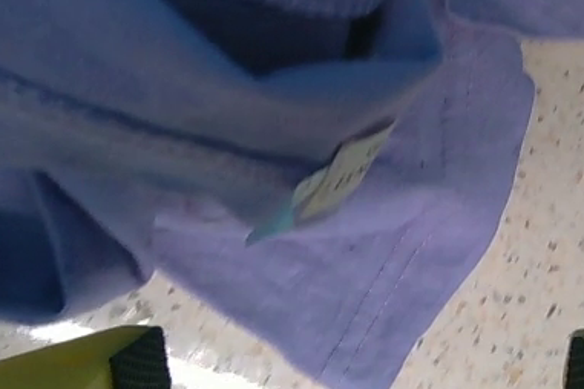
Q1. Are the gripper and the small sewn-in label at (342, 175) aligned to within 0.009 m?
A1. nope

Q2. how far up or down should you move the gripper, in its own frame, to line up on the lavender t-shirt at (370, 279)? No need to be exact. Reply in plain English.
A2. The up/down offset of the lavender t-shirt at (370, 279) from the tool axis, in the end effector's frame, is 0.04 m down.

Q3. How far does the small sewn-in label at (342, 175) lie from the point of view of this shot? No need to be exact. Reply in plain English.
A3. The depth of the small sewn-in label at (342, 175) is 0.10 m.

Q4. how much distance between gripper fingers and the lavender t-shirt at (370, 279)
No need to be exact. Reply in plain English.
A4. Distance from the claw tips to the lavender t-shirt at (370, 279) is estimated at 0.08 m.

